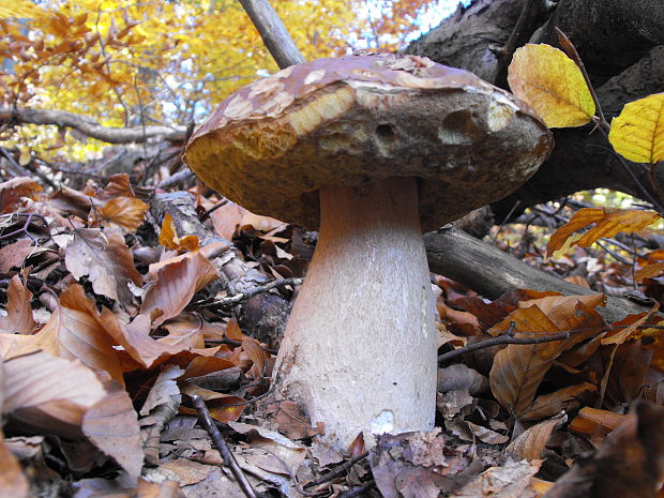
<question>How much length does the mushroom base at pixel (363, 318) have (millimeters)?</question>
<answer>~118 mm</answer>
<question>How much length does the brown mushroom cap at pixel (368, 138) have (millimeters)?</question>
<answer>~140 mm</answer>
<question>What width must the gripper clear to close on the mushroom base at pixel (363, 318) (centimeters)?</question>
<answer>~6.3 cm</answer>
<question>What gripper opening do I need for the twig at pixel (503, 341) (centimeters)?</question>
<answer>~0.4 cm</answer>
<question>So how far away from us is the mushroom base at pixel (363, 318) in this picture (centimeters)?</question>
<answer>~30.1 cm</answer>
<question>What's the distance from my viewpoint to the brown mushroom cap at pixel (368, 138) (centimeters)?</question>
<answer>~25.7 cm</answer>
